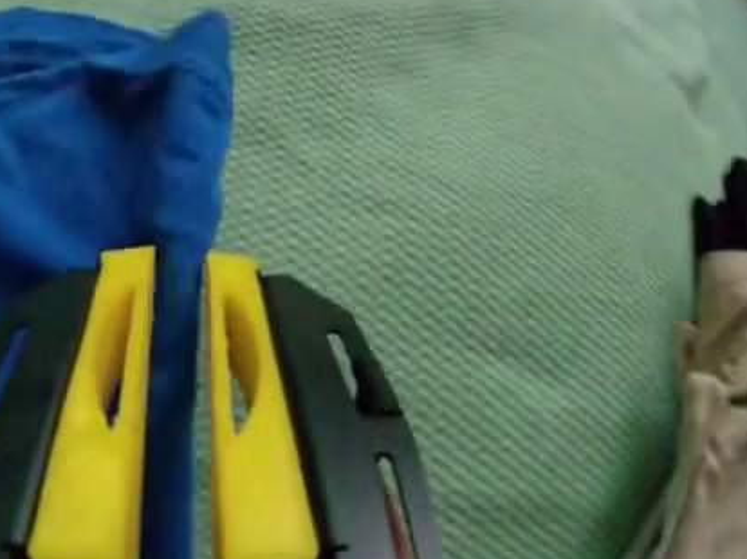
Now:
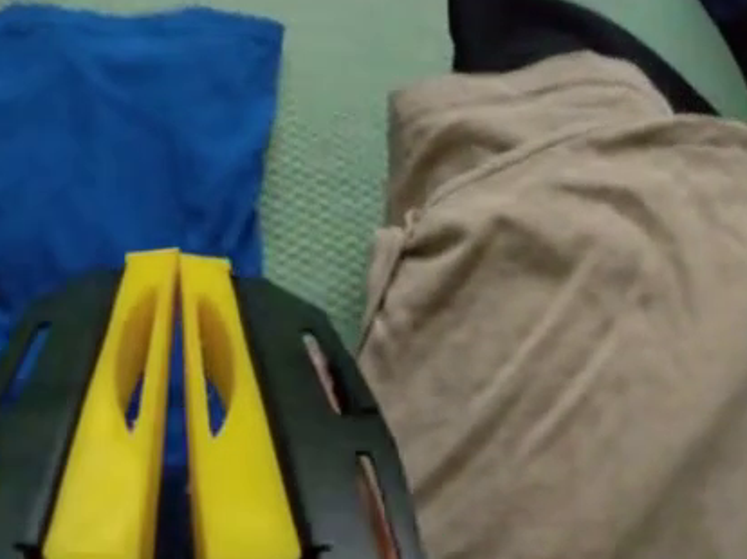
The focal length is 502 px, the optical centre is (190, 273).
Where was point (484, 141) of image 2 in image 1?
out of view
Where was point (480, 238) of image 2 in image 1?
out of view
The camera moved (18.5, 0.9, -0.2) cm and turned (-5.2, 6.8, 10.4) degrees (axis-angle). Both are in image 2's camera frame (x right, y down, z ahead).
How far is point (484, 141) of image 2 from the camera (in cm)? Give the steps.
Same point in image 1: out of view, so can't triangulate
Depth ≈ 20.9 cm
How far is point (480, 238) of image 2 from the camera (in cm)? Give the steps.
Same point in image 1: out of view, so can't triangulate
Depth ≈ 18.2 cm
